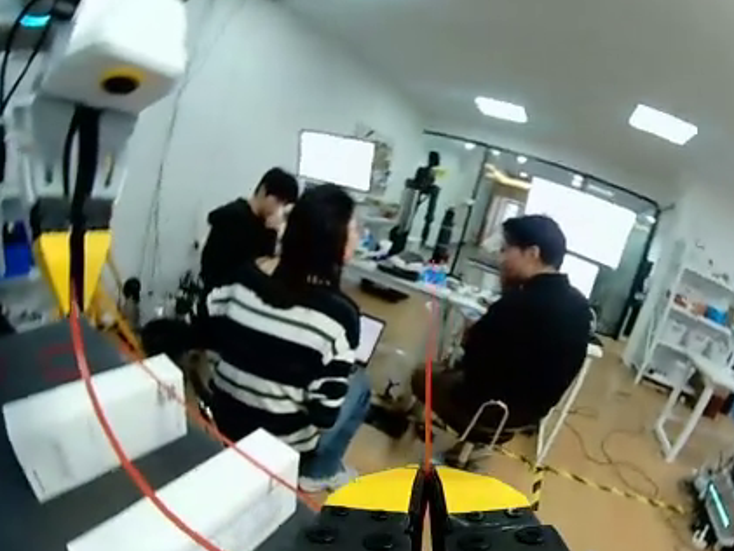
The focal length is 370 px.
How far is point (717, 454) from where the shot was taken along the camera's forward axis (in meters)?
1.770

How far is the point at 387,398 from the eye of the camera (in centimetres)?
209.7

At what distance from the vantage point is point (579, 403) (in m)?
2.448

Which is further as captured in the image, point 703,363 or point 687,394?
point 687,394

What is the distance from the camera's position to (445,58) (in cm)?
320.9

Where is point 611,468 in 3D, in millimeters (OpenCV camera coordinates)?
(1466, 1176, 1656)

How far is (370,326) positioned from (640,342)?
394.2 cm

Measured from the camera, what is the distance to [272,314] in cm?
84.5

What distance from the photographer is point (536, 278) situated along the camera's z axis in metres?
1.049

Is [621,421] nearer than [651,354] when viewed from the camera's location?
Yes

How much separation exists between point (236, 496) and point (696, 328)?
456.6cm

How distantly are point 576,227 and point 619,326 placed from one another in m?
3.885

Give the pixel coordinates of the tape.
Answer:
[110, 429]

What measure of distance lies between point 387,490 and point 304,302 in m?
0.786

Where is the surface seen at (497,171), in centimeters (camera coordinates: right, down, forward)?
(196.1, -164.2, 527.3)

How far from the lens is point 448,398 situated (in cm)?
131.0

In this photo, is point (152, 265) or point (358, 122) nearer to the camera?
point (152, 265)

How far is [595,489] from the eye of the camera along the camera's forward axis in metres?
1.472
